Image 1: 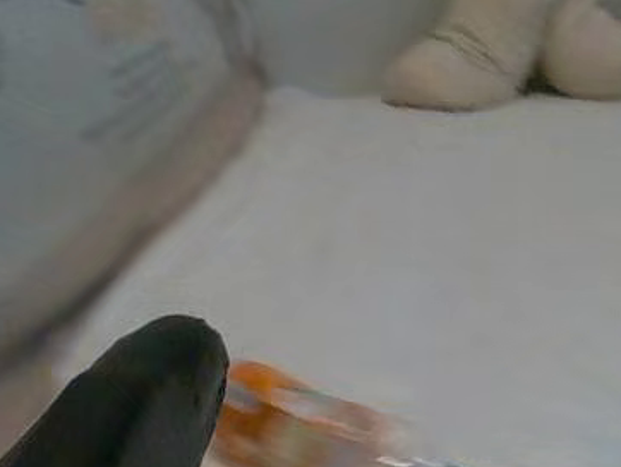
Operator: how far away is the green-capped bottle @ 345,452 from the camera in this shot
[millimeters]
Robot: ~371 millimeters
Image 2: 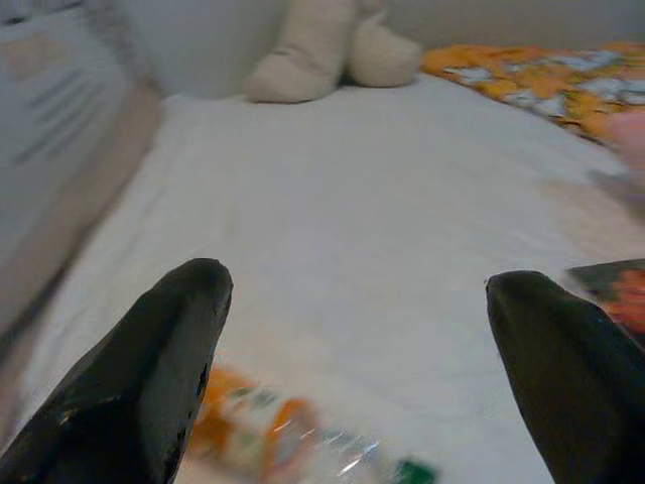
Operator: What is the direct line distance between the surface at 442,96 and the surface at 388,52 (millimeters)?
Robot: ~176 millimeters
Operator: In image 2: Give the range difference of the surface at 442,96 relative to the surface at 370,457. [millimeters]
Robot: ~638 millimeters
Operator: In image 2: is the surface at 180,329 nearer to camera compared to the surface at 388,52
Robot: yes
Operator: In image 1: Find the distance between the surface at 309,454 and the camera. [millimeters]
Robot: ~372 millimeters
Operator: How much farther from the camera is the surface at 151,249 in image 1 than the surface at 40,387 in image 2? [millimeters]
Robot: 348 millimeters
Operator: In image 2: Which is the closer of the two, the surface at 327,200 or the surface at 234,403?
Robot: the surface at 234,403
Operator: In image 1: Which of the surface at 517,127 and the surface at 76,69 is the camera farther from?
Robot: the surface at 517,127
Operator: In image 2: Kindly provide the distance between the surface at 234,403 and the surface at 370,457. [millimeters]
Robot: ~98 millimeters
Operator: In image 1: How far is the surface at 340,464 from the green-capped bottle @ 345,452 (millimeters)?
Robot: ~7 millimeters
